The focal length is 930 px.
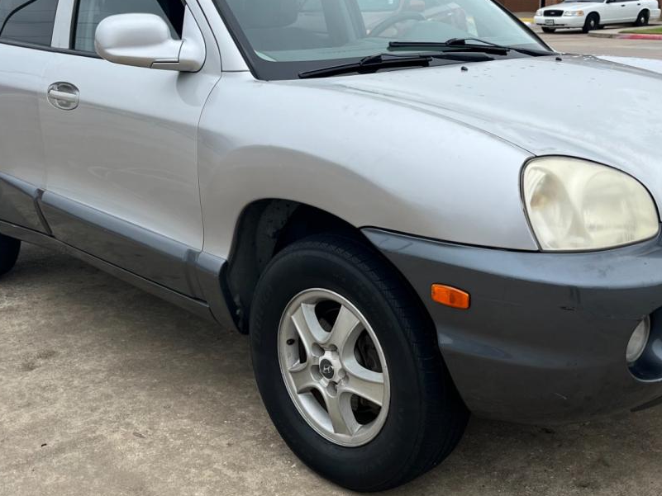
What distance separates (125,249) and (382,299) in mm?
1373

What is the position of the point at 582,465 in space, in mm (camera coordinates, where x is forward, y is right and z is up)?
(3065, 822, -713)

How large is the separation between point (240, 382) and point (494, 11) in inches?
76.8

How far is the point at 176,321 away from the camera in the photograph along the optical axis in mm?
4439

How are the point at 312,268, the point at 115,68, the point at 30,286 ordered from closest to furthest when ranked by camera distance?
the point at 312,268 < the point at 115,68 < the point at 30,286

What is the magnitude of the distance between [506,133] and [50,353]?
2.43 meters

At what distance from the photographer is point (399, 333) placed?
254 centimetres

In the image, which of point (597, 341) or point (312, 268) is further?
point (312, 268)

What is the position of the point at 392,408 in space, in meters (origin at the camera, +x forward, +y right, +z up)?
(2.65, 0.18, -0.45)

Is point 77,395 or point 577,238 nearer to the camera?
point 577,238

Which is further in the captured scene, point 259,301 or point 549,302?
point 259,301

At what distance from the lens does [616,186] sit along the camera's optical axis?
7.93 ft

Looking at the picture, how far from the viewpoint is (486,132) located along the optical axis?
2.47 m

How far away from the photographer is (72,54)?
3.76 metres

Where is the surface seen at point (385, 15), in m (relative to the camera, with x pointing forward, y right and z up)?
(3.64, 0.22, 0.92)

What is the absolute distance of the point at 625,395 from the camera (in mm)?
2410

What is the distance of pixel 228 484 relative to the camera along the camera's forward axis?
2.99 m

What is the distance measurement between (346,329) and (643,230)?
89cm

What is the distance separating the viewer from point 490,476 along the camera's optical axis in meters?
3.01

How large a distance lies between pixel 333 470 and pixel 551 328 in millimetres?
937

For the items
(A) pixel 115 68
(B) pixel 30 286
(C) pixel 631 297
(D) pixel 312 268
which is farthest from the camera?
(B) pixel 30 286

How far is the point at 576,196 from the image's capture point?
2366 mm

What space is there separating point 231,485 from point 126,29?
1.51 metres
